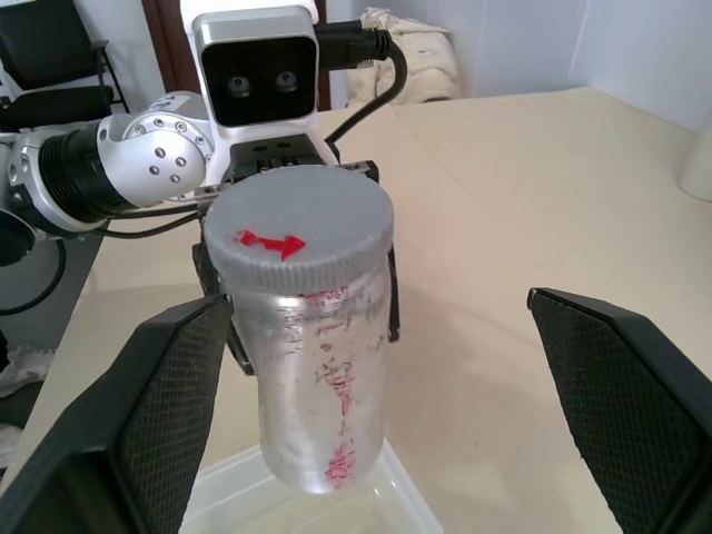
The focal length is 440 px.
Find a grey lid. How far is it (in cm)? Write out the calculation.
Location: (332, 208)
Opposite edges: (204, 230), (392, 230)
Span in the image = 392 − 204 = 188 px
Actual span ≈ 4.5 cm
Depth = focal length × actual span / span in the image = 440 × 4.5 / 188 = 10.5 cm
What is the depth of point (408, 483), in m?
0.216
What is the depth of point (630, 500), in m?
0.068
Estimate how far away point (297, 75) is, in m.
0.164
